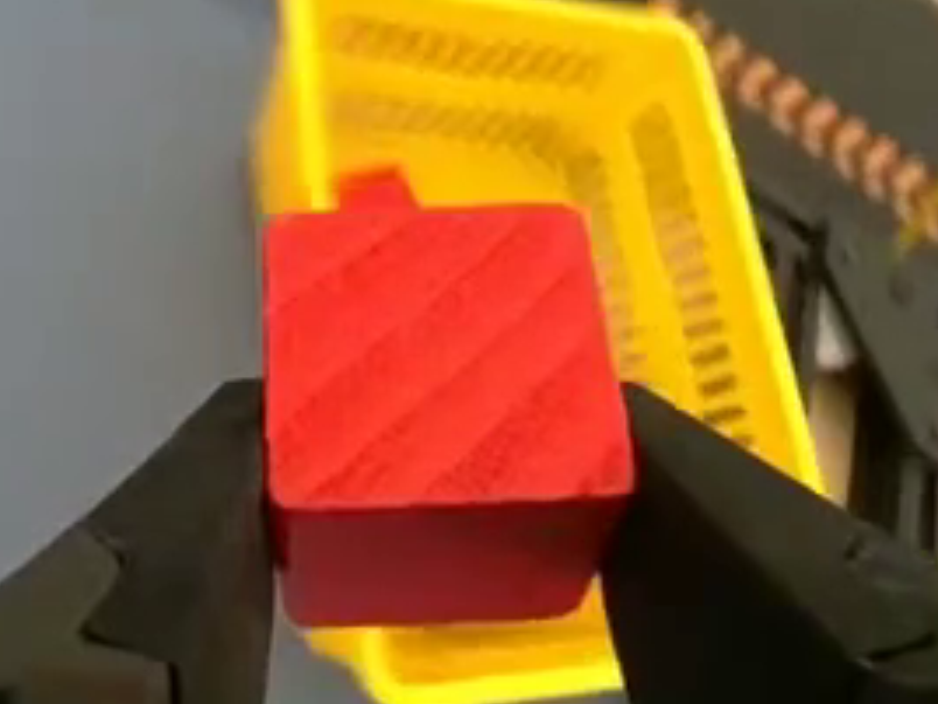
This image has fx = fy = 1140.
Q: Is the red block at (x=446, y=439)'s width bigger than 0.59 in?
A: Yep.
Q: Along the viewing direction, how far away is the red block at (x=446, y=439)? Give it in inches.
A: Around 3.6 in.
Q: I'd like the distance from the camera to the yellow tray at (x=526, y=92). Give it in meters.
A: It's about 0.290 m away.
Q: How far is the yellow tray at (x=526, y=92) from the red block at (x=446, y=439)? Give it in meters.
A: roughly 0.210 m
